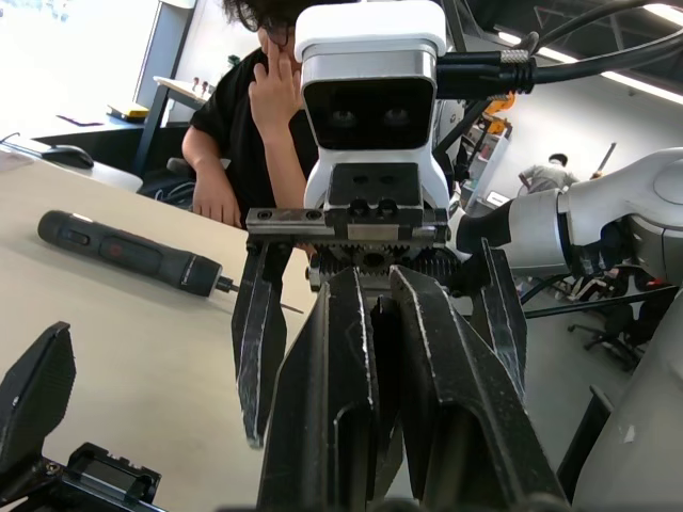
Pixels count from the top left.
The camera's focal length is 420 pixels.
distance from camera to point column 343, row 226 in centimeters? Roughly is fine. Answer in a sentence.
From where the picture was taken, point column 343, row 226 is about 15 centimetres away.
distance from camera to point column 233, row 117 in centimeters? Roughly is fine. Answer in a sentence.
From where the picture was taken, point column 233, row 117 is about 91 centimetres away.
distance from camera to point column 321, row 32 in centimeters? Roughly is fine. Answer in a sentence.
From where the picture was taken, point column 321, row 32 is about 12 centimetres away.
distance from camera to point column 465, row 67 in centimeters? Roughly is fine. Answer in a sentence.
From where the picture was taken, point column 465, row 67 is about 14 centimetres away.
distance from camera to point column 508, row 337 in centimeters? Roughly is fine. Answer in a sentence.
From where the picture was taken, point column 508, row 337 is about 13 centimetres away.
